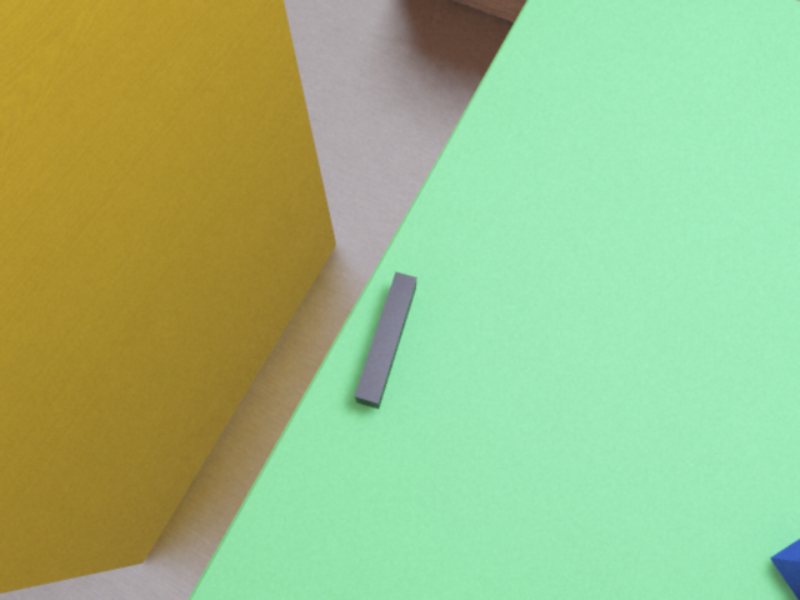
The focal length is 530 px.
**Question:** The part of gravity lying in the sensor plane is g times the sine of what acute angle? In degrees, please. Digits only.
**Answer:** 21

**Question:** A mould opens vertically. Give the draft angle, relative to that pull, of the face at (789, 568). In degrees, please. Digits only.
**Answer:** 0

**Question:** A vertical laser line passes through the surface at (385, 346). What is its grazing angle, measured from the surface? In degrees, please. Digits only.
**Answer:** 90

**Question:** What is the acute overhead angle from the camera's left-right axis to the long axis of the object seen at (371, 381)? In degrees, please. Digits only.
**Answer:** 74

